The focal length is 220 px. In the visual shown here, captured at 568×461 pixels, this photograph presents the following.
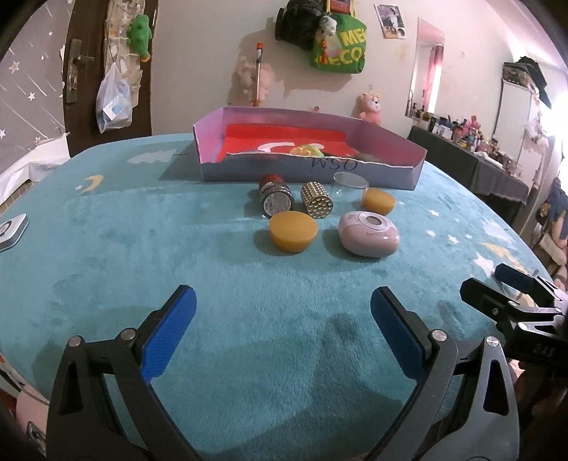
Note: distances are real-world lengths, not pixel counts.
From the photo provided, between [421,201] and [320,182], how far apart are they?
0.154 meters

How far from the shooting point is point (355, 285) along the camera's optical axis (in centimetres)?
14.0

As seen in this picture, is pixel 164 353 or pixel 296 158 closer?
pixel 164 353

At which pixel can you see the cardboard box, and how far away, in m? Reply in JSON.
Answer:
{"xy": [312, 173], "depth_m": 0.254}

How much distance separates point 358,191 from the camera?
0.199 metres

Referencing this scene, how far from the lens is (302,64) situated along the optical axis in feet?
3.440

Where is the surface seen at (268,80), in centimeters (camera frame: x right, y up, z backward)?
(-7.6, 82.7, -104.5)

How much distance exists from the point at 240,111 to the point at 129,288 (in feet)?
1.260

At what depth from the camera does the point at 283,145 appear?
396 mm

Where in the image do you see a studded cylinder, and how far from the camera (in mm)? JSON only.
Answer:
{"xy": [316, 200], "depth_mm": 194}

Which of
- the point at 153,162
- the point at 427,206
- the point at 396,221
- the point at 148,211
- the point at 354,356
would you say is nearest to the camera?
the point at 354,356

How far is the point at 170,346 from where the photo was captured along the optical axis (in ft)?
0.248

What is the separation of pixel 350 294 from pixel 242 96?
4.371 feet

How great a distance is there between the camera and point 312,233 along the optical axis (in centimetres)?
15.9

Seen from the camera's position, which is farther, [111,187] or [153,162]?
[153,162]

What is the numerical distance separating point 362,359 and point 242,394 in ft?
0.213

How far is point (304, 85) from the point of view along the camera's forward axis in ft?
3.719

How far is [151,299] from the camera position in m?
0.114

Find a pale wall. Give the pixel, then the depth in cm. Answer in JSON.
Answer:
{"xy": [213, 71], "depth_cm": 101.6}

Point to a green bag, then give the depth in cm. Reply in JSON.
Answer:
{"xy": [339, 48], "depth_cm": 86.0}

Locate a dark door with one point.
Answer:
(85,71)

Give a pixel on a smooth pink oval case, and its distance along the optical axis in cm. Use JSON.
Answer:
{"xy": [369, 234], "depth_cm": 15.4}

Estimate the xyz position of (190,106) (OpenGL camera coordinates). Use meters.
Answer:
(-0.565, 0.743, -1.128)
